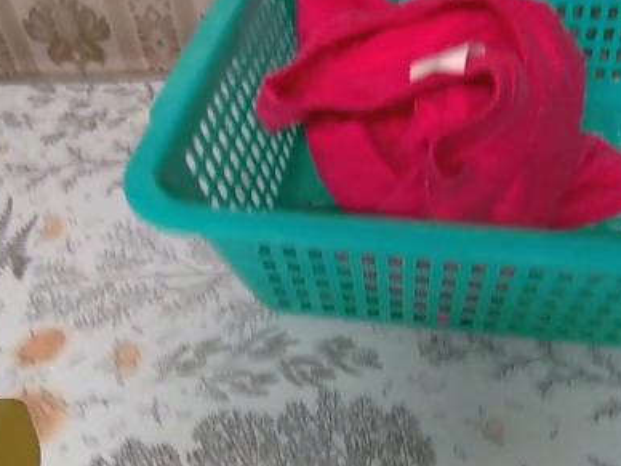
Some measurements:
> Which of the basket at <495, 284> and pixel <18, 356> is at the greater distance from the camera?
My answer is pixel <18, 356>.
